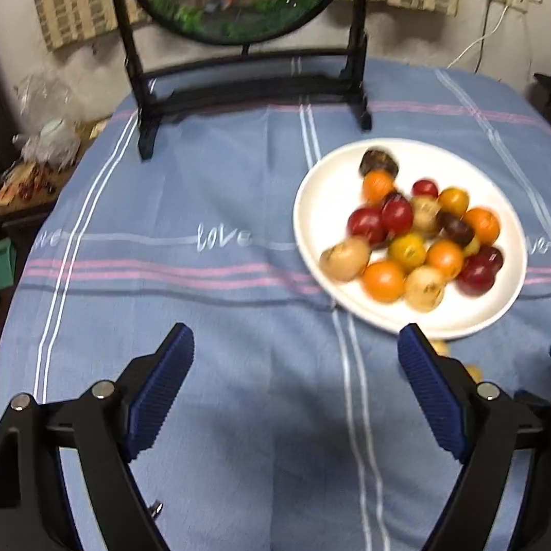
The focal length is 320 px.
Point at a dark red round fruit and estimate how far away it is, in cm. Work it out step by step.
Pixel: (364, 223)
Edge pixels: (350, 215), (386, 232)
Apparent span = sqrt((386 - 350)^2 + (232 - 215)^2) = 40 px
Physical span: about 3.8 cm
Distance from the camera = focal length * physical span / apparent span = 320 * 3.8 / 40 = 30.4 cm
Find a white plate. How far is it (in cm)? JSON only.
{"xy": [327, 197], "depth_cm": 34.4}
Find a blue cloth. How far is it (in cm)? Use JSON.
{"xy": [295, 460], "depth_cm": 20.0}
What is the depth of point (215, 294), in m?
0.288
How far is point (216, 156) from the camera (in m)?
0.413
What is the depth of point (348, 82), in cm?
46.0
